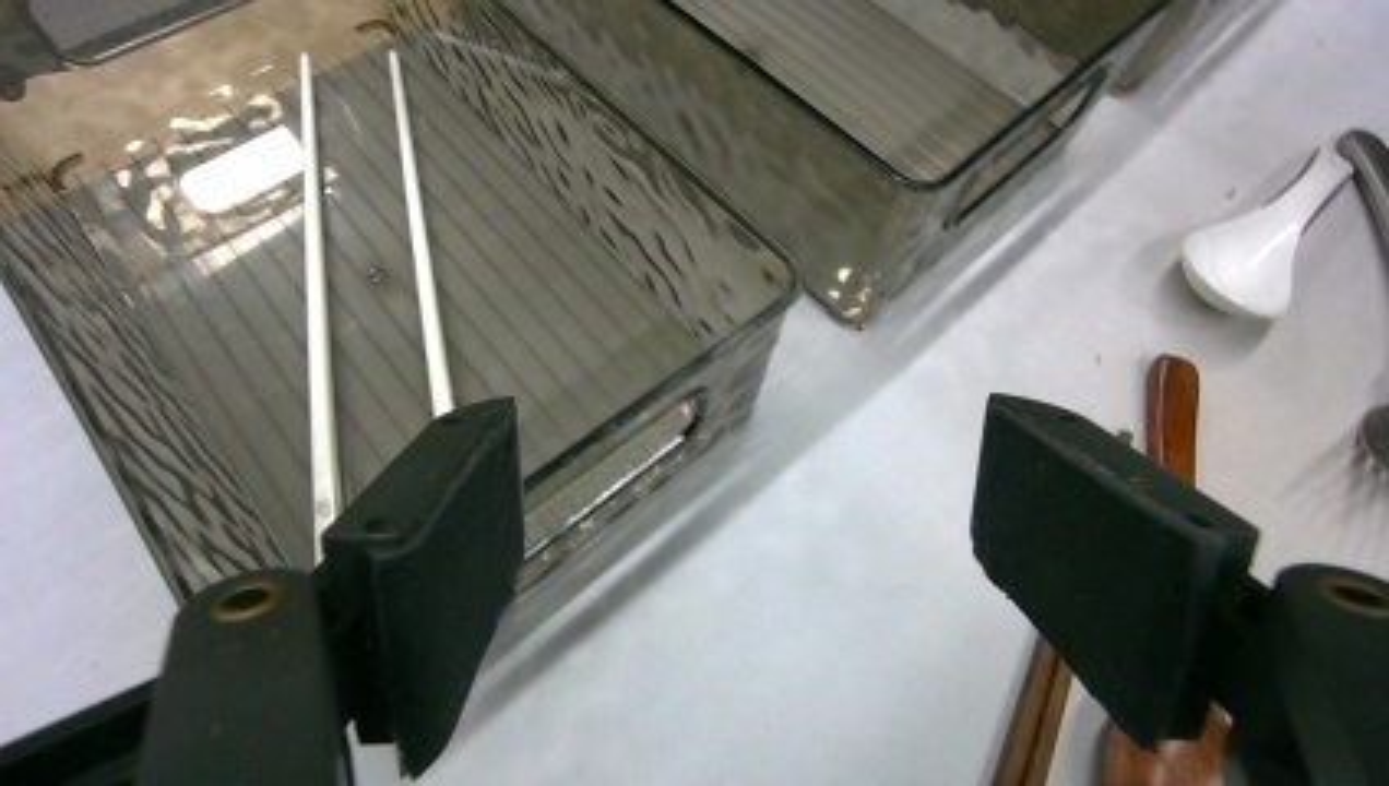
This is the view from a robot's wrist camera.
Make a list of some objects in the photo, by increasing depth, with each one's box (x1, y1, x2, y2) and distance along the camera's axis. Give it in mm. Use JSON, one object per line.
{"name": "white chopstick", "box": [298, 52, 341, 563], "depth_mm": 225}
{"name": "white chopstick", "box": [390, 49, 455, 416], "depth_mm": 243}
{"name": "clear gray plastic tray", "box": [0, 13, 796, 596], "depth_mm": 266}
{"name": "white ceramic spoon", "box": [1183, 147, 1353, 318], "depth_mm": 273}
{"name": "clear gray plastic tray", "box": [465, 0, 1166, 324], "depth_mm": 307}

